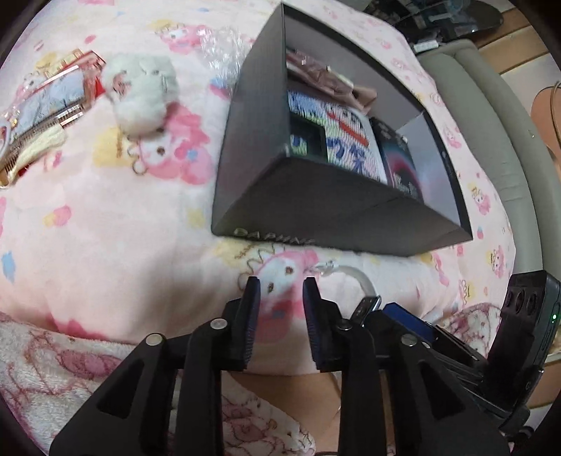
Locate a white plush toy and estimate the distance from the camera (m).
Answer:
(140, 95), 0.109 m

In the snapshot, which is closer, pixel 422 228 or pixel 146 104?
pixel 146 104

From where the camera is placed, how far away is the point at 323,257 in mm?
183

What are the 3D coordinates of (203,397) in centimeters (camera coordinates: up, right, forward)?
(-4.8, -2.1, 4.5)

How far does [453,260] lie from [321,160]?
17.31 inches

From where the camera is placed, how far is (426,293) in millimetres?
250

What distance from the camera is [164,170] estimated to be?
0.139m

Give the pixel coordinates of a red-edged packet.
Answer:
[53,105]

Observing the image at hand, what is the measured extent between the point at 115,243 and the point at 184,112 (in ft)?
0.405

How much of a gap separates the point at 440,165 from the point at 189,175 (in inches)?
13.46

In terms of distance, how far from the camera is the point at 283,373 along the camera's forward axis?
144 millimetres

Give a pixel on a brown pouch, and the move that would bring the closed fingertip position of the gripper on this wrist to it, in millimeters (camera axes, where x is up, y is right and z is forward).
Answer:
(326,74), offset (232, 61, 89)

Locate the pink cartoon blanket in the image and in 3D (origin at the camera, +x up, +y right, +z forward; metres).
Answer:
(105,228), at (0.000, -0.114, 0.108)

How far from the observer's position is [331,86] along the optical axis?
232mm

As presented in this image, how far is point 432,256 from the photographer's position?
298 millimetres

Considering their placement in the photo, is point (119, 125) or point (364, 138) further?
point (364, 138)

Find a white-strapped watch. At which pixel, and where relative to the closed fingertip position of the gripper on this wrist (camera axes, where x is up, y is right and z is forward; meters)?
[358,275], offset (-0.011, 0.077, 0.066)

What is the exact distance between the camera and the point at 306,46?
194 mm

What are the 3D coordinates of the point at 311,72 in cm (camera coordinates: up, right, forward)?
(19.0, 3.9, 21.1)

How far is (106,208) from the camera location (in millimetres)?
111

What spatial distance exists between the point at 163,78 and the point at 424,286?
38.4 centimetres

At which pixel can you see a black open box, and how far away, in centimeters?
(316, 210), 11.6 centimeters

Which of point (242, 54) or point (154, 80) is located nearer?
point (154, 80)
